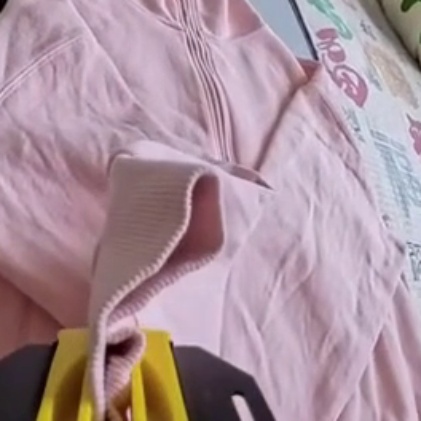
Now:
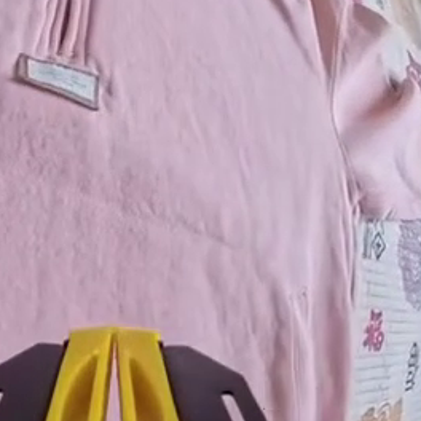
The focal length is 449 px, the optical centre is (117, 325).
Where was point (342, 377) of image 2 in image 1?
out of view
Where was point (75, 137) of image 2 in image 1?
[263, 249]
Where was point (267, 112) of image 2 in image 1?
[338, 207]
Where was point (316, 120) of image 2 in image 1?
[365, 201]
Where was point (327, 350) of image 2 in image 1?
[408, 345]
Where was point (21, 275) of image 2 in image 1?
[255, 323]
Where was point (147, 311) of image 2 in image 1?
[312, 334]
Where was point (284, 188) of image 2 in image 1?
[359, 250]
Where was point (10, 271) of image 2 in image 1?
[251, 322]
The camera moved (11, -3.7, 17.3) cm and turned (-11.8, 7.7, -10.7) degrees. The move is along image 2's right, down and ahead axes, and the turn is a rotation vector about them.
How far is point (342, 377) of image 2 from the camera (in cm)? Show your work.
In image 1: out of view, so can't triangulate
Depth by eye ≈ 33.7 cm
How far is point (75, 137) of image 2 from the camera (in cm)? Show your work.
In image 1: (263, 249)
Lens distortion: too large to triangulate
Depth by eye ≈ 18.7 cm
